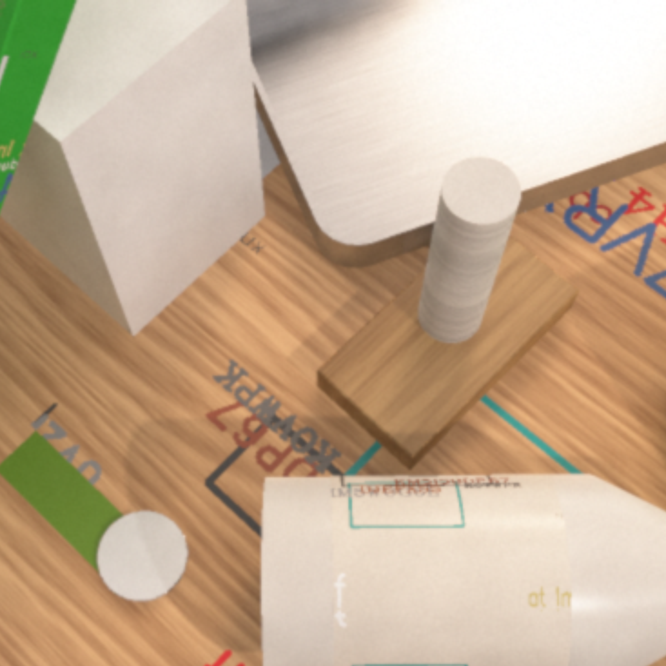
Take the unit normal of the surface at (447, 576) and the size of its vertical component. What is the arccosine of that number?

10°.

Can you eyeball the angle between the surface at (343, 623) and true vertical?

58°.

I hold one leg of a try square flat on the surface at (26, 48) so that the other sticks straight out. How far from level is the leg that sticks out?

0°.

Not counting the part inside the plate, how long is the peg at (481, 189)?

0.062 m.

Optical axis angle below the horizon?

65°.

